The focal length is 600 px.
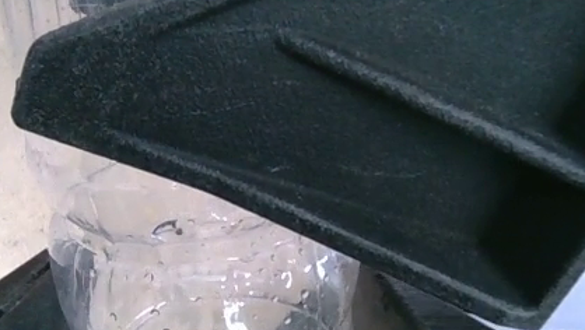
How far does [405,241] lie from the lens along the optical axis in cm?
9.0

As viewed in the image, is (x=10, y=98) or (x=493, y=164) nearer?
(x=493, y=164)

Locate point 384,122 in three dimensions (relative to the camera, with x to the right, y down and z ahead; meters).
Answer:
(0.012, -0.006, 0.084)

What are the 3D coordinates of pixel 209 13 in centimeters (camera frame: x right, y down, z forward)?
(-1.0, -1.9, 7.4)

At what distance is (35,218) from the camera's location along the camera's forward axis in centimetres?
36.6

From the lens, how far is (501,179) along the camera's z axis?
3.59 inches

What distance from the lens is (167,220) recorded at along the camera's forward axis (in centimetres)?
10.0

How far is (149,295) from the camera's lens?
4.06 inches

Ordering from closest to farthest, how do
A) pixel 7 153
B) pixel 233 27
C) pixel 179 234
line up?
pixel 233 27, pixel 179 234, pixel 7 153

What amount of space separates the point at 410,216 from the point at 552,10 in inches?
1.34

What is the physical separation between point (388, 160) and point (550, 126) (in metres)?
0.024

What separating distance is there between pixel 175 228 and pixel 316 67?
3.9 cm

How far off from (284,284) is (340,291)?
1.7cm

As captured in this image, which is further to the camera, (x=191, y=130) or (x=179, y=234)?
(x=179, y=234)

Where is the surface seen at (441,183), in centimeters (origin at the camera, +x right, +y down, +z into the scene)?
(2.2, 0.3, 9.0)

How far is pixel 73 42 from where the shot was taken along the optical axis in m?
0.073

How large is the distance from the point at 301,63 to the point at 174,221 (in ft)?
0.123

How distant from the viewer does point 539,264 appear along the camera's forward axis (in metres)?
0.087

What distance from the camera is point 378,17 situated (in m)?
0.078

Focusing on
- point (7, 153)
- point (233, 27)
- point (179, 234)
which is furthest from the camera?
point (7, 153)

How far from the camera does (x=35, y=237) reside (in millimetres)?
365
